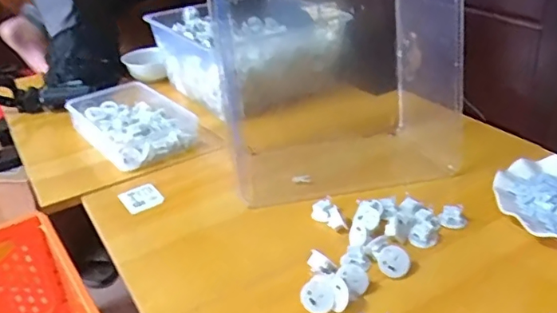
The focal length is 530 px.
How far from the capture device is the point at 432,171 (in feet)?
2.380

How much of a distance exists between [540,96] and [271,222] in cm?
60.5

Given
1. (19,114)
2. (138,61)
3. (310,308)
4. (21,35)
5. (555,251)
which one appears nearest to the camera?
(310,308)

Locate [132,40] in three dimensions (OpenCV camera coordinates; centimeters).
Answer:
(-42.6, -33.9, 154.4)

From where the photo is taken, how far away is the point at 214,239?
0.653m

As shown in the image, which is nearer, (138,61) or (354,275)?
(354,275)

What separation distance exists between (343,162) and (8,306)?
82.7 cm

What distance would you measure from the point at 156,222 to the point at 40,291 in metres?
0.667

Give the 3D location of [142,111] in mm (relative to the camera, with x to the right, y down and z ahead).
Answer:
(-242, -80, 939)

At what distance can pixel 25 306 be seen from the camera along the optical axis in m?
1.171

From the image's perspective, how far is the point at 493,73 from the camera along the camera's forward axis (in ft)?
3.181

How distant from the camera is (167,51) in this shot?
40.71 inches

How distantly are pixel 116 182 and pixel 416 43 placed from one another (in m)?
0.567

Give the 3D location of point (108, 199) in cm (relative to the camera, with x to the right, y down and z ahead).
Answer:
(-23.8, 6.0, 73.8)

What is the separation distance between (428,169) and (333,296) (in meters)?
0.285

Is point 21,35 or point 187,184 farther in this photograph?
point 21,35

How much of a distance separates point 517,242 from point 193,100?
645 mm

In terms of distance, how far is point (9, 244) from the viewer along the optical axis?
3.536 ft

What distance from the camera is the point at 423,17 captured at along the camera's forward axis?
91.1 cm

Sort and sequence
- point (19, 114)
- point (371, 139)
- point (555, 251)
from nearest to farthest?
point (555, 251) → point (371, 139) → point (19, 114)

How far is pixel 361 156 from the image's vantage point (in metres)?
0.806

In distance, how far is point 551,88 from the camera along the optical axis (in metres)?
0.932

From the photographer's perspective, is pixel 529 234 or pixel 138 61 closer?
pixel 529 234
